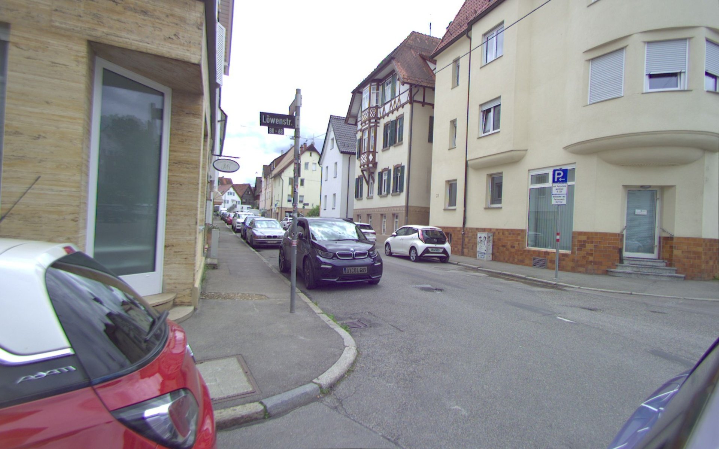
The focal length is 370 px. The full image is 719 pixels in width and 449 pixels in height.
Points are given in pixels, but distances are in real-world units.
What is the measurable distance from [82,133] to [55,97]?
15.9 inches

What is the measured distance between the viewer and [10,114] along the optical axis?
3720 millimetres

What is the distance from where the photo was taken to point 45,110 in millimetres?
3853

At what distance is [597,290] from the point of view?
9.26 m

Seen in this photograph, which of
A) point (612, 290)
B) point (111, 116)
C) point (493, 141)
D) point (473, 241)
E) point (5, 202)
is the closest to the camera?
point (5, 202)

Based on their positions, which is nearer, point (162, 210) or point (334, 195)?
point (162, 210)

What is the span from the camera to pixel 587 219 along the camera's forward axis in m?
11.9

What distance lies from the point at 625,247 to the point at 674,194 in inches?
78.1

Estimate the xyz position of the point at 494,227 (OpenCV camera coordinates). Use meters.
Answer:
(5.92, 0.30, 15.76)

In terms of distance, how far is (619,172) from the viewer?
11427mm

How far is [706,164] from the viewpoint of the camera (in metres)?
10.7

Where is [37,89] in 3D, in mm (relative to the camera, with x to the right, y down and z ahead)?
(-3269, -1292, 3829)

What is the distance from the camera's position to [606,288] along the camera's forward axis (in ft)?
31.3

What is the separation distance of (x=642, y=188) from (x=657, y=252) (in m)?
1.95

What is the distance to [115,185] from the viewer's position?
470 cm

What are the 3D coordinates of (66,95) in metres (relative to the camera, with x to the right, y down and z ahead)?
(-3.05, -1.27, 3.93)

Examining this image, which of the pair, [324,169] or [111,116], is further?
[324,169]

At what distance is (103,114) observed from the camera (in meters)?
4.44

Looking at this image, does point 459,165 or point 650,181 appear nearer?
point 650,181

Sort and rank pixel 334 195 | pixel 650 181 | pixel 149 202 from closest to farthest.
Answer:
pixel 149 202 < pixel 650 181 < pixel 334 195

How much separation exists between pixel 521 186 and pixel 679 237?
16.4ft

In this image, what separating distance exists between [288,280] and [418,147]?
1640 cm

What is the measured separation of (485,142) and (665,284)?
27.1 feet
